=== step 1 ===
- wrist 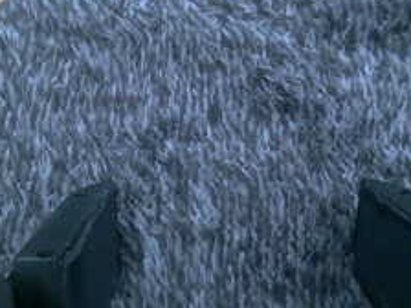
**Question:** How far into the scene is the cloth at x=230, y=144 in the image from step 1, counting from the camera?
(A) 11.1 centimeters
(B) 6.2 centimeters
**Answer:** A

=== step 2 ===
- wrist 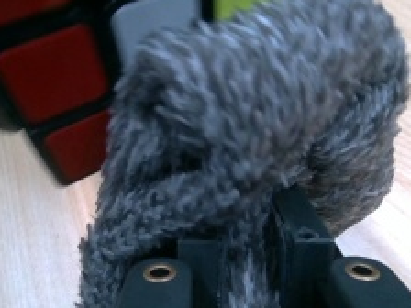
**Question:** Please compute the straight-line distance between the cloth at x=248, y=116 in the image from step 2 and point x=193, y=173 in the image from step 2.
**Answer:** 1.6 centimeters

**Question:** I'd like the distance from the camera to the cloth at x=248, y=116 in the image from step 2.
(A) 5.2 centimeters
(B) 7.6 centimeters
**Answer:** B

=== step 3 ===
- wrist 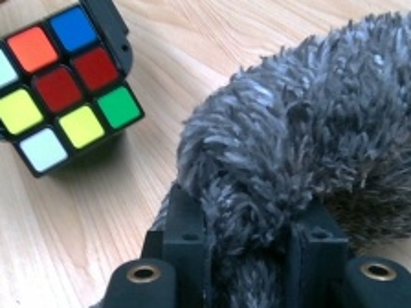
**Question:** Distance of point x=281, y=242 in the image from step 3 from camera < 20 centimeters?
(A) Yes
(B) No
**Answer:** A

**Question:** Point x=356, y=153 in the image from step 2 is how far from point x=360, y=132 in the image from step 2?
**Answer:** 0.5 centimeters

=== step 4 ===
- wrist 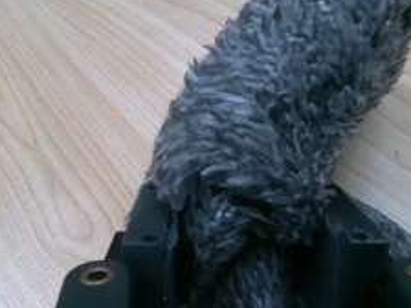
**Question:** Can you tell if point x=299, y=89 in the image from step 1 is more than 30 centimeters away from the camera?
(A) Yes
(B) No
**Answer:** B

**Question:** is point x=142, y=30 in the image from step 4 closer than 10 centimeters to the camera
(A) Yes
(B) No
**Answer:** B

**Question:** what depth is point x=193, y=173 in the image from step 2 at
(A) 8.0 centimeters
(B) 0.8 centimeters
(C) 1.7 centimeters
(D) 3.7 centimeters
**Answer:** A

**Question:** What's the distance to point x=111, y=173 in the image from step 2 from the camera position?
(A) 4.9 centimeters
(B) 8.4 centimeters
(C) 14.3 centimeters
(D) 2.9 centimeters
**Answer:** B

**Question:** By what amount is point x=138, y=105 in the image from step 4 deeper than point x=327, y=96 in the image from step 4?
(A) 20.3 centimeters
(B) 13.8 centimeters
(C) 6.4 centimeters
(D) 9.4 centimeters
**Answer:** D

